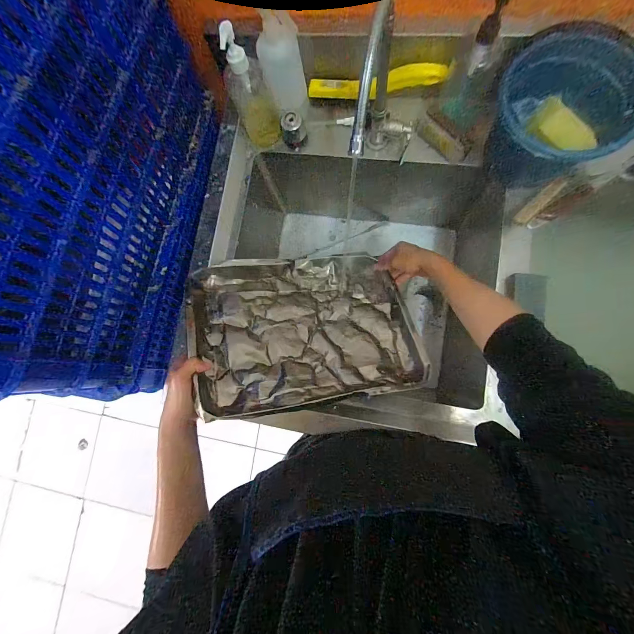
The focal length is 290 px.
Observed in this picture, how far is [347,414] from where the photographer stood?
1.684 feet

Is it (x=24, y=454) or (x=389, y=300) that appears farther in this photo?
(x=24, y=454)

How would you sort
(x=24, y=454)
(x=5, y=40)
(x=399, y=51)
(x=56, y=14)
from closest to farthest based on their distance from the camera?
(x=5, y=40) < (x=56, y=14) < (x=399, y=51) < (x=24, y=454)

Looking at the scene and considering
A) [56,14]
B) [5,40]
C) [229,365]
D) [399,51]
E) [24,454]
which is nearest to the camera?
[5,40]

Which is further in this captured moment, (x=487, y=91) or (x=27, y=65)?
(x=487, y=91)

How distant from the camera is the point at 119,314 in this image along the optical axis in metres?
0.429

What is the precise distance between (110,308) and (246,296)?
0.673 ft

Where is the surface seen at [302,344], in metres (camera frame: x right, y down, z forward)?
(-0.025, 0.047, 0.508)

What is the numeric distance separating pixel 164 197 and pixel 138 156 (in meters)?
0.074

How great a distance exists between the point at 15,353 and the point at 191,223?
13.88 inches

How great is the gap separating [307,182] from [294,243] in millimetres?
180

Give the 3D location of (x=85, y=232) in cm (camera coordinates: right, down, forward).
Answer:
(-27.9, -10.2, 35.2)

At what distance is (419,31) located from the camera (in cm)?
49.3

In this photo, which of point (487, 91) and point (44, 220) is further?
point (487, 91)

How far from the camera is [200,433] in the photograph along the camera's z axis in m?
1.242

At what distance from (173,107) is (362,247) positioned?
0.565 metres

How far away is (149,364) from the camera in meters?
0.512

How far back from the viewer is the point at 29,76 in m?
0.265

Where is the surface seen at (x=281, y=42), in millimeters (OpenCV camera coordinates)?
(-58, -445, 473)

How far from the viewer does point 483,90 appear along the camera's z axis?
0.486 metres

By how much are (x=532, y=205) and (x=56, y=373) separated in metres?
0.749

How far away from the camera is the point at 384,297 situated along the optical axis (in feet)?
1.910

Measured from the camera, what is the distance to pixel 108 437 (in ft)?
5.257
